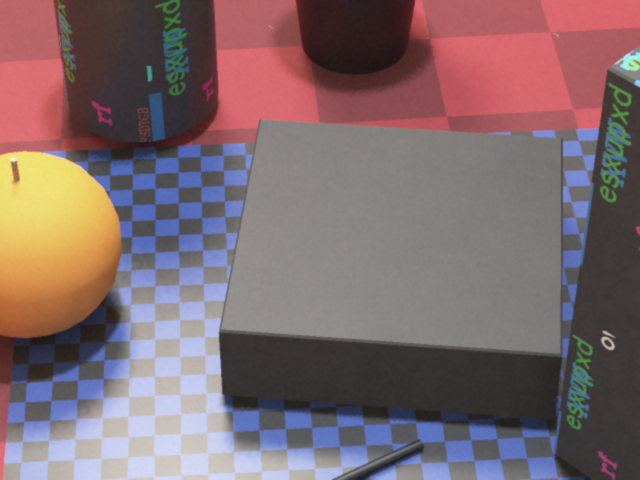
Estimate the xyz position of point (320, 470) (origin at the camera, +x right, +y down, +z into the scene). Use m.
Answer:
(0.000, 0.084, 0.650)

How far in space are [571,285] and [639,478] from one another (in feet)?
0.374

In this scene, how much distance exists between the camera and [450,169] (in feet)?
2.342

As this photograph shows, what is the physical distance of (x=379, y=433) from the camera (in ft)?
2.173

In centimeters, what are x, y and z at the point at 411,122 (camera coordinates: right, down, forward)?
(4.0, -5.2, 79.3)

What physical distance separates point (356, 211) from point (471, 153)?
0.058 meters

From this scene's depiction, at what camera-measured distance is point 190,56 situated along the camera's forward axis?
2.470ft

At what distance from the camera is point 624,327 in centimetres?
58.8

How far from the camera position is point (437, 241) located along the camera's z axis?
68.4cm

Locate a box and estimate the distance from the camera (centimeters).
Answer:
[398, 270], 67.3 centimeters

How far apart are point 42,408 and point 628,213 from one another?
0.790 ft

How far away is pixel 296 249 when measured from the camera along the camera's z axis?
68.1cm

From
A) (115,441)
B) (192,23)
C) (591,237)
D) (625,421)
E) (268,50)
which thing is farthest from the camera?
(268,50)

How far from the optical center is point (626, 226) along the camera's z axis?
56.1 cm

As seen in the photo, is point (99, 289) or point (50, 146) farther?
point (50, 146)

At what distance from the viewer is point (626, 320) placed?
58.5cm

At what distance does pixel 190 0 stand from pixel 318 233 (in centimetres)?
11.9
